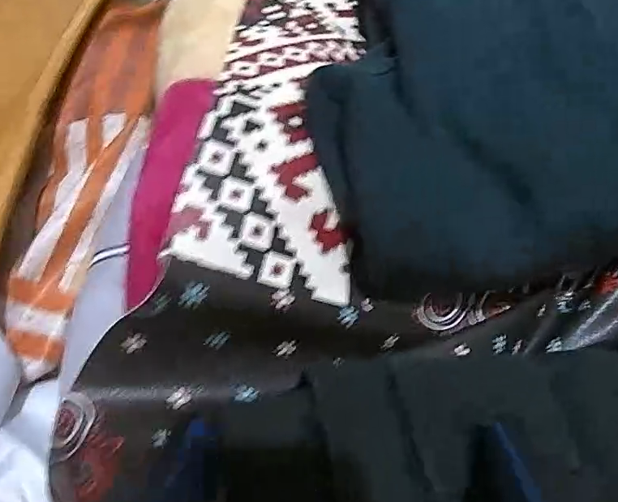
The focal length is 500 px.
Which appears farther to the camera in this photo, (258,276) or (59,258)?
(59,258)

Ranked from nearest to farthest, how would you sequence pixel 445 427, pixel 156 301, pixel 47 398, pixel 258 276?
1. pixel 445 427
2. pixel 156 301
3. pixel 258 276
4. pixel 47 398

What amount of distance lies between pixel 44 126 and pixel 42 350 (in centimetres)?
12.4

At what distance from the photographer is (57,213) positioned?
243 mm

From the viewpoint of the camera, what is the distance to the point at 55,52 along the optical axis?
0.804 feet

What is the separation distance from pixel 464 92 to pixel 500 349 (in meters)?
0.105

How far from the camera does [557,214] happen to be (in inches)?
6.64

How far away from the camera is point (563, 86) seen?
0.197 meters

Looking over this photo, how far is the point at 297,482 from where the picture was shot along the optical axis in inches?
3.98

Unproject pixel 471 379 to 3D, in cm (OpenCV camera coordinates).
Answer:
(4.2, 3.3, 12.2)

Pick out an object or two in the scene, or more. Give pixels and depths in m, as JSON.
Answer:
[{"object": "patchwork bedspread", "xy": [264, 163], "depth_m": 0.164}]

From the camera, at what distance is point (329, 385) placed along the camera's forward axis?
118mm

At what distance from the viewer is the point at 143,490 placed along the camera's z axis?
0.081 meters

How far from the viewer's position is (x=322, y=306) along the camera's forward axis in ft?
0.514

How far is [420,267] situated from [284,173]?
0.182 ft

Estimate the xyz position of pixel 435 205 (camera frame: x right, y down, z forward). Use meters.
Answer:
(0.044, -0.016, 0.168)

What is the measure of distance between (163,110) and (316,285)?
0.088m

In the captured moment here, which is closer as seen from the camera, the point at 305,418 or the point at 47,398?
the point at 305,418
